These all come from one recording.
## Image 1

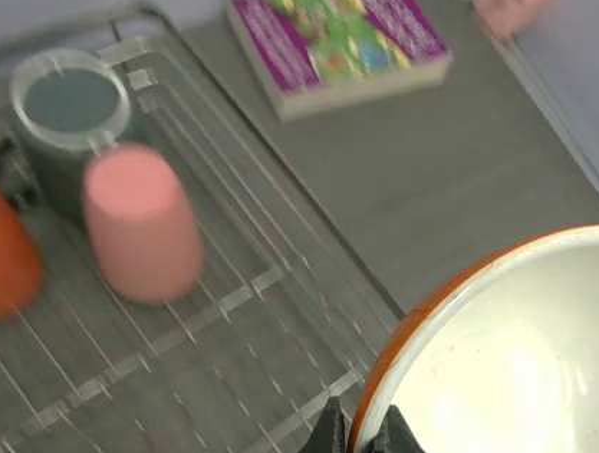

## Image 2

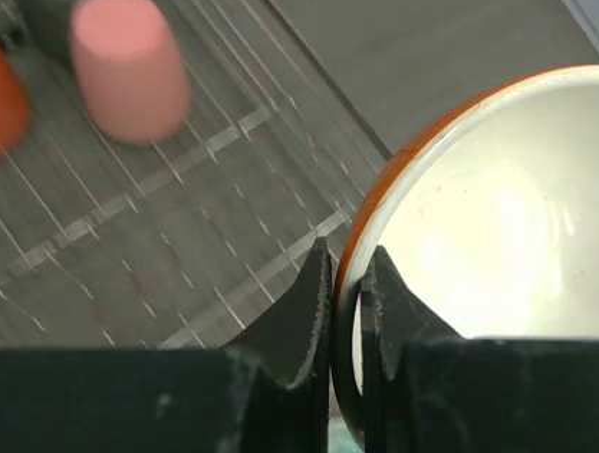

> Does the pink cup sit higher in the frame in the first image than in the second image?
no
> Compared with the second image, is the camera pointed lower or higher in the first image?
higher
